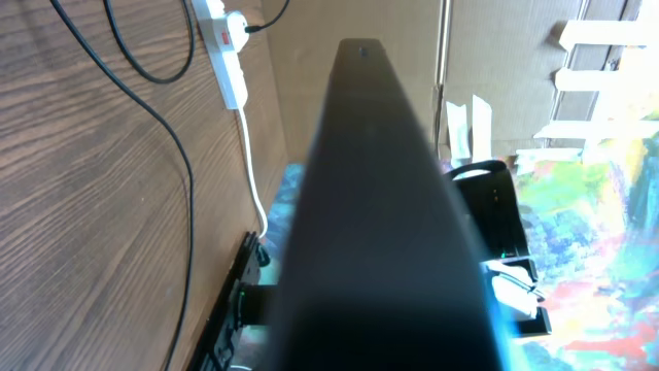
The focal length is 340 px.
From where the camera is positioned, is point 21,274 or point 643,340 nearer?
point 21,274

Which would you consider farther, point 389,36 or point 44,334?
point 389,36

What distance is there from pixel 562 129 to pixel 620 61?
7.79 inches

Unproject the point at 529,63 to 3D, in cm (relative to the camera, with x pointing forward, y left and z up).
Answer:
(84.1, -50.7, 31.3)

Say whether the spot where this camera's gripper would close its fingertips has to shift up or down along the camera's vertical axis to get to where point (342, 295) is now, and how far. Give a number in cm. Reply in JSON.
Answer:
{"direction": "up", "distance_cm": 1.9}

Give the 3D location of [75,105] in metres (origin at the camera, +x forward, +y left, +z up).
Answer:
(0.277, 0.213, 0.068)

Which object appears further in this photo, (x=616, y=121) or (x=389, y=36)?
(x=616, y=121)

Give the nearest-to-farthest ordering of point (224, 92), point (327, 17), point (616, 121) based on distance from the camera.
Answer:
point (224, 92), point (327, 17), point (616, 121)

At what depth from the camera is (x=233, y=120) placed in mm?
611

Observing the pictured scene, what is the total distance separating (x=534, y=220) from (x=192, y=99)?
3.643 feet

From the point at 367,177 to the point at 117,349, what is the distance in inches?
14.31

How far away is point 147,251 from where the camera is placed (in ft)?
1.189

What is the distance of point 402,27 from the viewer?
0.814 m

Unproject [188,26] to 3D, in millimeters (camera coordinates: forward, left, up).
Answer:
(464, 197, 224)

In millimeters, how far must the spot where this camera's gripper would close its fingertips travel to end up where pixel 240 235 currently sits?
566

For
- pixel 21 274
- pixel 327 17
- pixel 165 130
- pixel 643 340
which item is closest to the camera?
pixel 21 274

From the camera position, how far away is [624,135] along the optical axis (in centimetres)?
93.4

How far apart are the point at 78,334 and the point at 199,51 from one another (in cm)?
39.0

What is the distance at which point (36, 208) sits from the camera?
0.793ft

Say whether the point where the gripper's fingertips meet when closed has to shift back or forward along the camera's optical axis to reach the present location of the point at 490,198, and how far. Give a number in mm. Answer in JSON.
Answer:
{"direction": "forward", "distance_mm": 111}

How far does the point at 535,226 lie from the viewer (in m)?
1.121

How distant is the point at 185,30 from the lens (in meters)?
0.458

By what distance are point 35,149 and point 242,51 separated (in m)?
0.493

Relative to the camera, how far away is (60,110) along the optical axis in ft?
0.862

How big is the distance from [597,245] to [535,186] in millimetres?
381

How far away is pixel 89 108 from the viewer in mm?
291

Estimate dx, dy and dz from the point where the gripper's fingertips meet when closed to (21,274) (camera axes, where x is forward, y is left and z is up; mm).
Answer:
(135, 213, -27)
